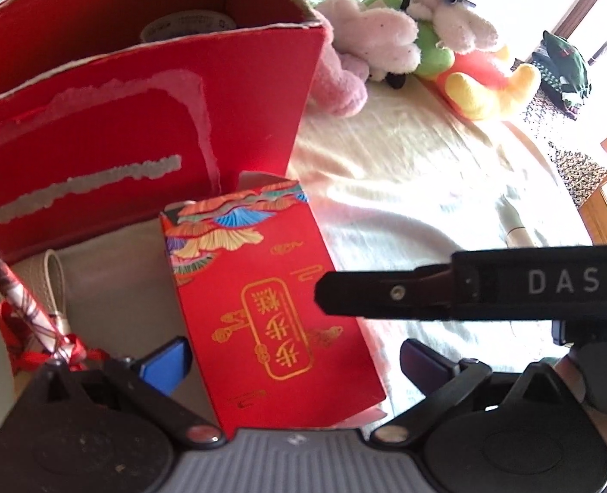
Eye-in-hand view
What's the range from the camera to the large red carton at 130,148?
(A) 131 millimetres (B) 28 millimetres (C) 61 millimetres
A
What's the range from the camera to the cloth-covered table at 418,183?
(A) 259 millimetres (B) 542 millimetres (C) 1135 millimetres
A
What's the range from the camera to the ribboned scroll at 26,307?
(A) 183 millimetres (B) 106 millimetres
B
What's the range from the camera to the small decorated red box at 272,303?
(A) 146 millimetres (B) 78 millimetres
A
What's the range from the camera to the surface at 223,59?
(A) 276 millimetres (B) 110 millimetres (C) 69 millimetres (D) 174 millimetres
B
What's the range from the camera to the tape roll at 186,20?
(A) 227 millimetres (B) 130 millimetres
A
